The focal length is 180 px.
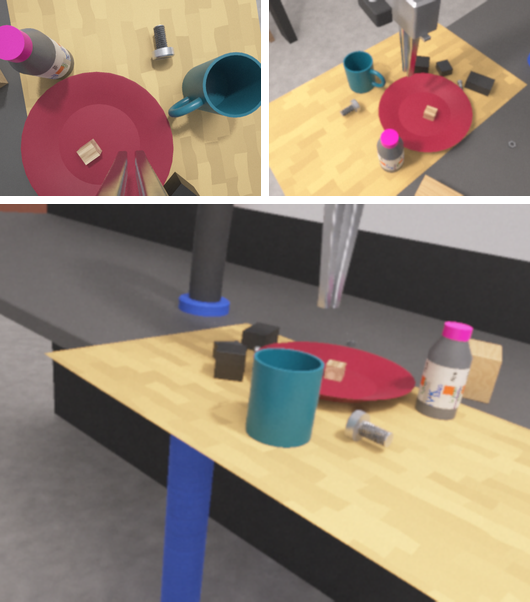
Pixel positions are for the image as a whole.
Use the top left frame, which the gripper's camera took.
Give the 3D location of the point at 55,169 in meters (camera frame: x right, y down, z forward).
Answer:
(-0.107, 0.101, 0.257)

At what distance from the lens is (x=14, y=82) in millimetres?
263

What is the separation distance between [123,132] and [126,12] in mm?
173

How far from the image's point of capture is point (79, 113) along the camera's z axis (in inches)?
10.21

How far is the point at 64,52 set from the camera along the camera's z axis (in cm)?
22.7

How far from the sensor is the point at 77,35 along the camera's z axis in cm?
26.0

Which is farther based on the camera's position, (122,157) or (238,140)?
(238,140)

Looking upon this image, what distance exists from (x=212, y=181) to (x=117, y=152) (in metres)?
0.15

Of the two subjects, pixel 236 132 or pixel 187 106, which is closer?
pixel 187 106

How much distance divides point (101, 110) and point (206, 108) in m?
0.14

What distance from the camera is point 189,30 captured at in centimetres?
25.9

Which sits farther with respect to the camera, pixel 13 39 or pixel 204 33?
pixel 204 33

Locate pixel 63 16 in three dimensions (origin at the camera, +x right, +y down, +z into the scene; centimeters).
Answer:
(-9.7, -11.8, 26.0)

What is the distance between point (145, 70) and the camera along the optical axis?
0.856 feet

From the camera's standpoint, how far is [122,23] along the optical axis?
10.22 inches

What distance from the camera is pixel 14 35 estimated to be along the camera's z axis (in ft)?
0.51

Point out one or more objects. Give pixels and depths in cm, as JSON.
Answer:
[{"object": "mug", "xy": [222, 87], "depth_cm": 25.7}, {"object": "block", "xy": [89, 151], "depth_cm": 24.2}, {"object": "bottle", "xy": [34, 53], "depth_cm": 17.3}, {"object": "plate", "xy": [100, 120], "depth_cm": 25.9}, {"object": "cube", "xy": [179, 186], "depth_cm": 22.9}, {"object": "bolt", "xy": [161, 45], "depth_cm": 23.9}]

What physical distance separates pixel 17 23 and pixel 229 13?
1.001 feet
